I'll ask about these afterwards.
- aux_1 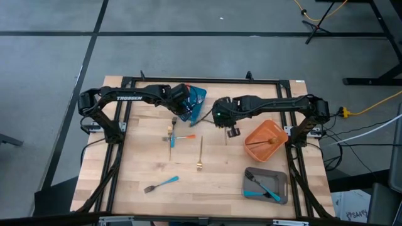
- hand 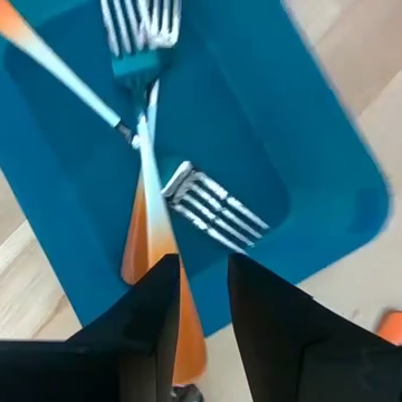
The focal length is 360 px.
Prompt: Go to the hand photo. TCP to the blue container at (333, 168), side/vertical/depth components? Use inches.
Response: Right: 2.5 inches, up: 0.6 inches, forward: 2.4 inches.

